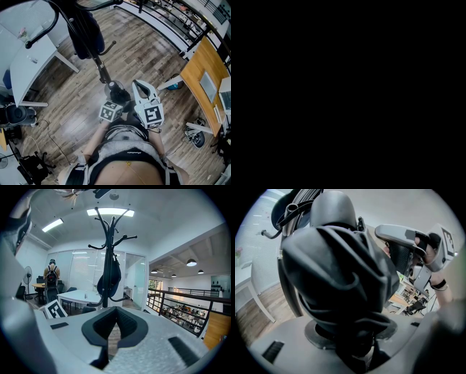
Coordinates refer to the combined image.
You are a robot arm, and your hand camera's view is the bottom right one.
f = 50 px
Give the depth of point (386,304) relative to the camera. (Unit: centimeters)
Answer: It's 167.0 centimeters away.
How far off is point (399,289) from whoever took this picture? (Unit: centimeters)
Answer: About 103.5 centimeters.
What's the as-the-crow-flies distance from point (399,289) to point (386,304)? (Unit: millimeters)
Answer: ~904 millimeters
